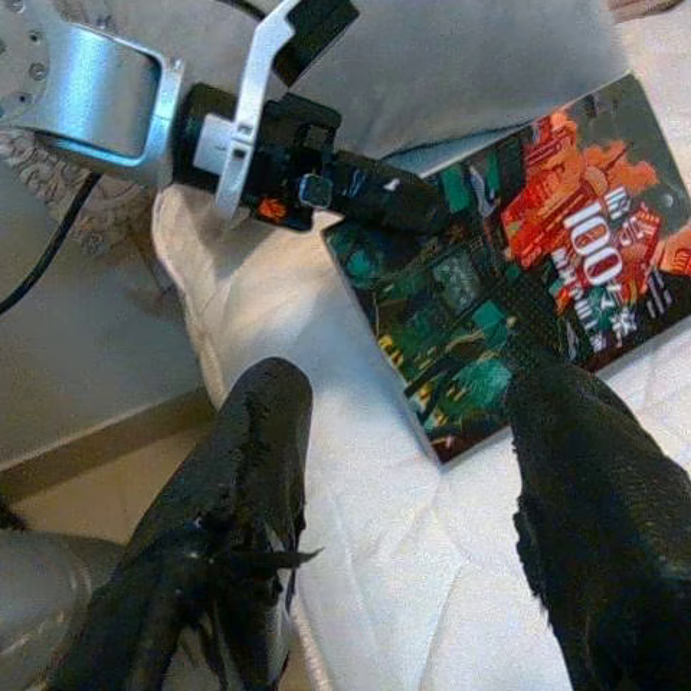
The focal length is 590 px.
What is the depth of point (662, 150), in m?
0.322
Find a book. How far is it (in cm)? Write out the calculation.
Location: (572, 251)
Opposite edges: (381, 347), (686, 191)
Apparent size = sqrt((686 - 381)^2 + (347 - 191)^2) = 343 px
Real size: about 19.4 cm
Depth = focal length * real size / apparent size = 590 * 19.4 / 343 = 33.4 cm
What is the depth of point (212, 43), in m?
0.412
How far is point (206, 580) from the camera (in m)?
0.060
